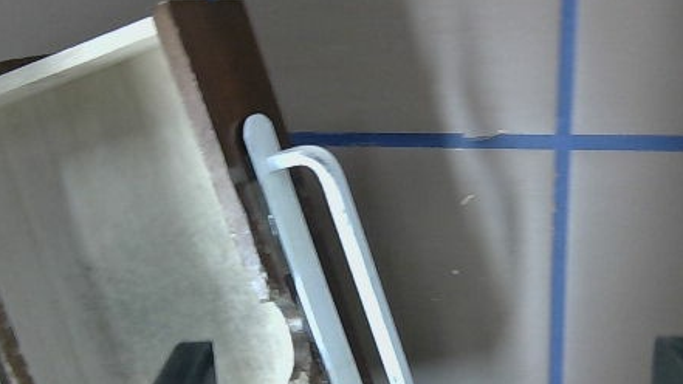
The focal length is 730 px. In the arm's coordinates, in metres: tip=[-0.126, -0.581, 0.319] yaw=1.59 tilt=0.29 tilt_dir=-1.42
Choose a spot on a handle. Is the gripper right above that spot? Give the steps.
Handle: at (273, 161)
Spot straight below the gripper: (551, 117)
Error right in the image ≈ -0.115 m
Error up in the image ≈ 0.001 m
Image right, in the arm's axes = (cos(yaw), sin(yaw)) = (cos(1.59), sin(1.59)) = (-0.019, 1.000)
Image up, in the arm's axes = (-sin(yaw), cos(yaw)) = (-1.000, -0.019)
Move = error right × image right + error up × image up = -0.115 × (-0.019, 1.000) + 0.001 × (-1.000, -0.019) = (0.001, -0.115) m
Goal = tip + move = (-0.126, -0.581) + (0.001, -0.115) = (-0.125, -0.696) m
Length of the move = √(0.001² + (-0.115)²) = 0.115 m
Lined up (within 0.02 m)? 0.115 ≥ 0.02, so no
